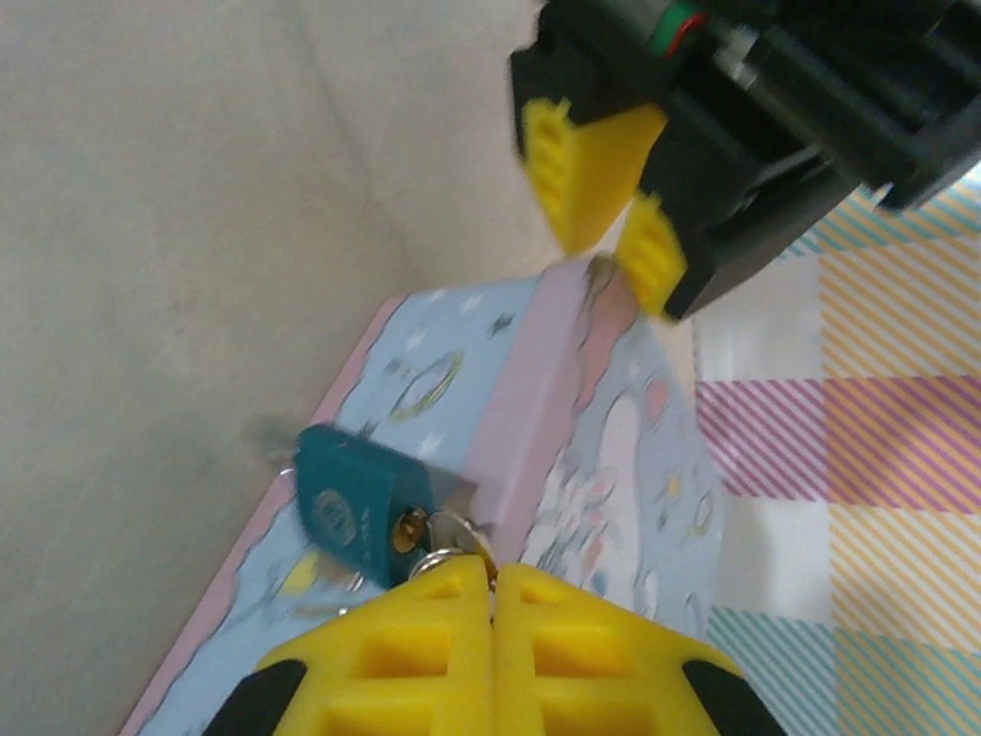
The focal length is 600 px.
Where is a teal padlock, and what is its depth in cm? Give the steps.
Pixel: (350, 508)
Edge pixels: (334, 556), (379, 445)
Size in the image = √((379 - 334)² + (556 - 445)²) = 120 px
Real size ≈ 2.3 cm
Depth = focal length × real size / size in the image = 600 × 2.3 / 120 = 11.5 cm
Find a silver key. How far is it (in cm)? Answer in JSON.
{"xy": [457, 537], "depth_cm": 10.1}
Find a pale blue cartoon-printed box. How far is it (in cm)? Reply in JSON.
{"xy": [613, 462], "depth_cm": 14.6}
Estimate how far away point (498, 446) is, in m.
0.12
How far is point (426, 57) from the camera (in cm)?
21.0
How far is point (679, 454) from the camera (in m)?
0.18
